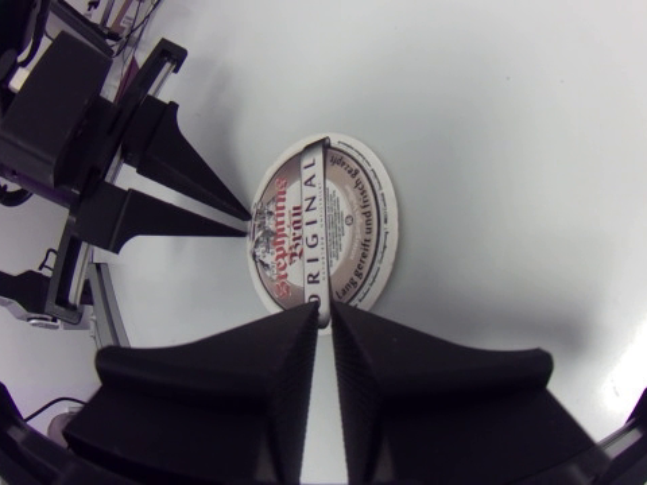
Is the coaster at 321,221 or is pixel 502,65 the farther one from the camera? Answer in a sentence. Of the coaster at 321,221 and pixel 502,65, the one farther from the camera is the coaster at 321,221.
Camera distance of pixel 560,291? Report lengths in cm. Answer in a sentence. The depth of pixel 560,291 is 8.3 cm.
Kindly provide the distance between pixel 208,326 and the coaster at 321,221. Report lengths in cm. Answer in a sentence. The straight-line distance between pixel 208,326 and the coaster at 321,221 is 12.8 cm.
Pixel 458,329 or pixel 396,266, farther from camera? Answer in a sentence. In this photo, of pixel 458,329 and pixel 396,266, the more distant one is pixel 396,266.
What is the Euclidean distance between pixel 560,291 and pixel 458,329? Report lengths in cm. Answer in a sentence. The vector from pixel 560,291 to pixel 458,329 has a length of 4.2 cm.
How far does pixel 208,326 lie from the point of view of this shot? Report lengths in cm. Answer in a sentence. Relative to the camera, pixel 208,326 sits at a depth of 21.3 cm.
